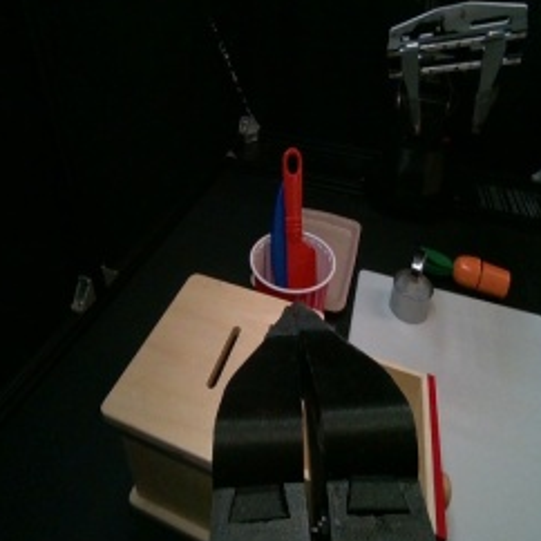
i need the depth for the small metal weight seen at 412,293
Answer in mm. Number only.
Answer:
414
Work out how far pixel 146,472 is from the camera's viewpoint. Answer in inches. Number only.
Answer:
10.3
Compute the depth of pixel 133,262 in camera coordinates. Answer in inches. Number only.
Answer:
19.3
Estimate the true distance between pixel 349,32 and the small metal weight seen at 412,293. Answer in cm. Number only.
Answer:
47.5
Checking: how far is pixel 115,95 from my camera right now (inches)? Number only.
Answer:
17.6
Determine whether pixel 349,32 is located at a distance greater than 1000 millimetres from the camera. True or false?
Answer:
false
